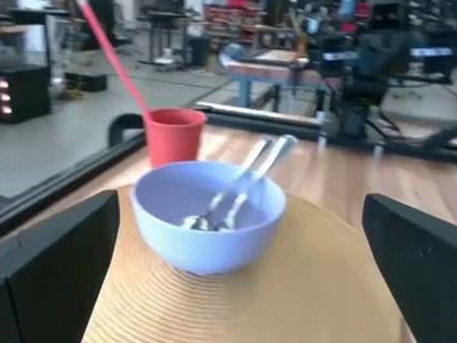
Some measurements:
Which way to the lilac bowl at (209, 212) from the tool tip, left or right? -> left
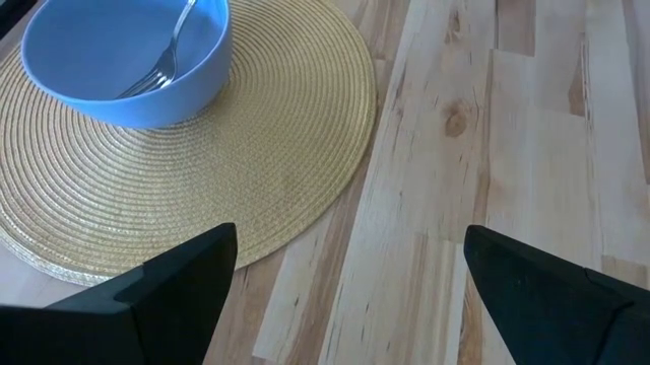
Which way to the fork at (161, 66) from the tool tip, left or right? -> left
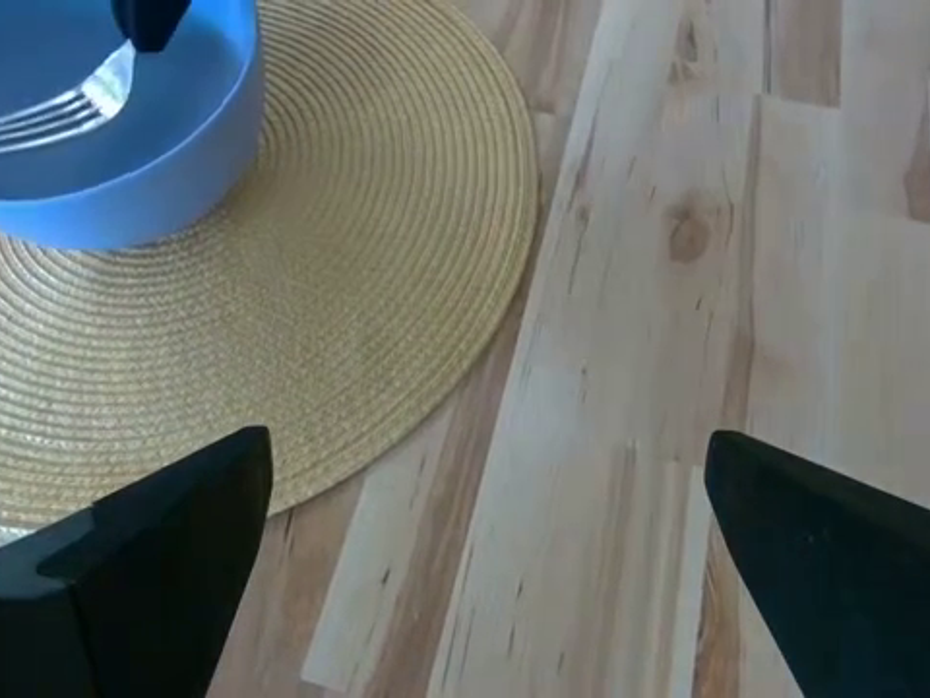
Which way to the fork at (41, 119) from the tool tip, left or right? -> left
